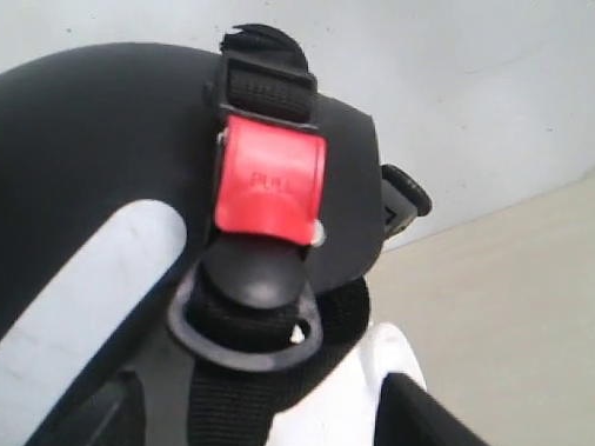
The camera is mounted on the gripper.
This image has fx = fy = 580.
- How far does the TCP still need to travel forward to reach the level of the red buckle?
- about 0.7 inches
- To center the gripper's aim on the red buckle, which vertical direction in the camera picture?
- up
